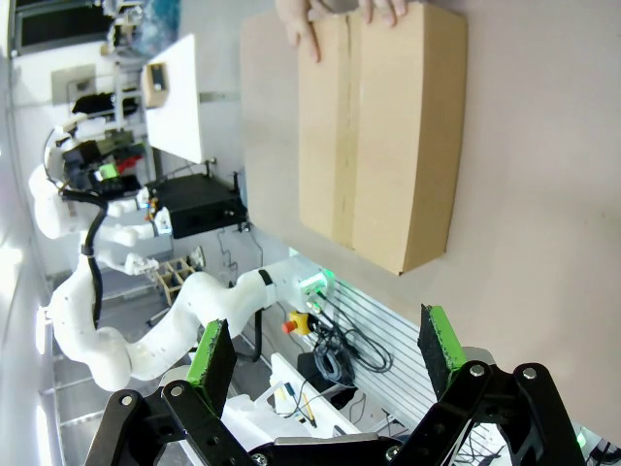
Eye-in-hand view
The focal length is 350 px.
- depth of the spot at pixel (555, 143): 34.0 centimeters
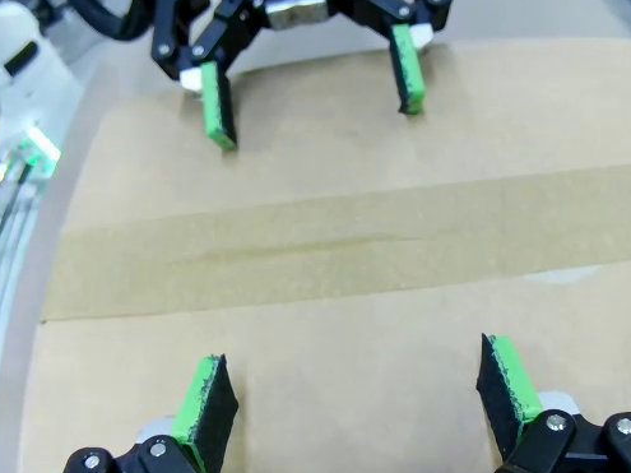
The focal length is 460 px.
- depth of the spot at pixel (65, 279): 20.2 centimeters
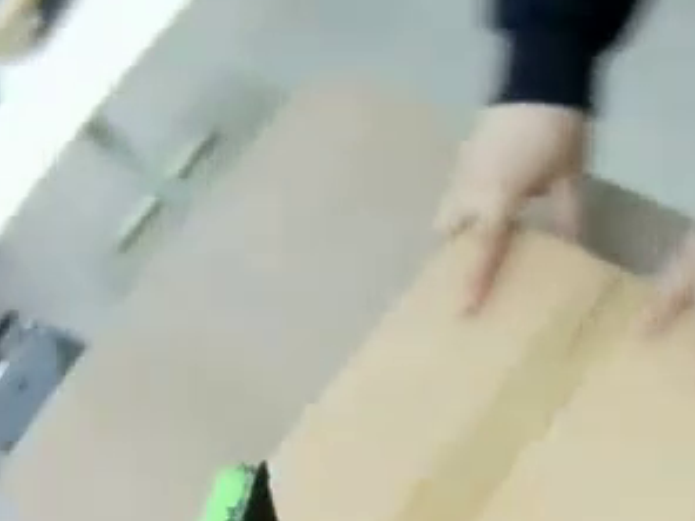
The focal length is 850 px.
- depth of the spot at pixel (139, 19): 157.3 centimeters
